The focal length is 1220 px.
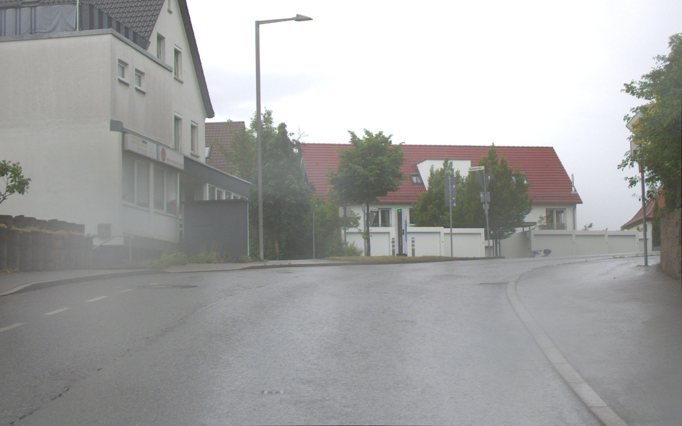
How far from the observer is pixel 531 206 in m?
72.5

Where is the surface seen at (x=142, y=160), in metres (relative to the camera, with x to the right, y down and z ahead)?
(-6.00, -1.47, 37.16)

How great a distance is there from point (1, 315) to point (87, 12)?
80.5ft

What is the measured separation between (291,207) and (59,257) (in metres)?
36.6

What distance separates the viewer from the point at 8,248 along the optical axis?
2278cm

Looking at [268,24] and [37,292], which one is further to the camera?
[268,24]

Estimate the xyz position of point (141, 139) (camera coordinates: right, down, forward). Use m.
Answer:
(-5.87, -2.04, 36.25)

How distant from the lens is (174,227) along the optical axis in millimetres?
39633

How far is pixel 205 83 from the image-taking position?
49.0 m

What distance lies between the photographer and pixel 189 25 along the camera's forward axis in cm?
4731

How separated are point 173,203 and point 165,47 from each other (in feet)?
24.4

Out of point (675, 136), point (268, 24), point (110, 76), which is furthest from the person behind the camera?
point (268, 24)

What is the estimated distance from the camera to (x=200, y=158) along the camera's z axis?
4233 cm

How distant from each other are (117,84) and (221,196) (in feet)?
19.8

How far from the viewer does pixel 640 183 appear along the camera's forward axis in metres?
19.8

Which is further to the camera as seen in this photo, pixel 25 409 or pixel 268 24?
pixel 268 24

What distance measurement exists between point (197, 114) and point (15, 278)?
29170 millimetres

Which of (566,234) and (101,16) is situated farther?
(566,234)

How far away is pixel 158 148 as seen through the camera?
124 ft

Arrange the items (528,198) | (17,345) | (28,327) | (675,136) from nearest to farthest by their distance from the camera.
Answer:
(17,345)
(28,327)
(675,136)
(528,198)

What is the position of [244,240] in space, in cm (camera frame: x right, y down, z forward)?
(-313, 103, 4033)

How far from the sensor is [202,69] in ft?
160

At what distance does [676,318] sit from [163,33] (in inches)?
1317
